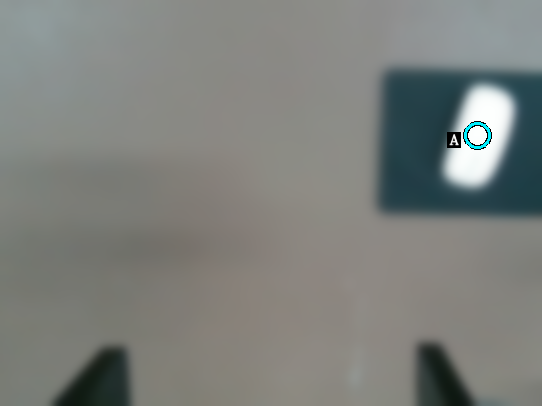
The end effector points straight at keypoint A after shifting 0.193 m right and 0.068 m up.
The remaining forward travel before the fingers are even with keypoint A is 0.365 m.
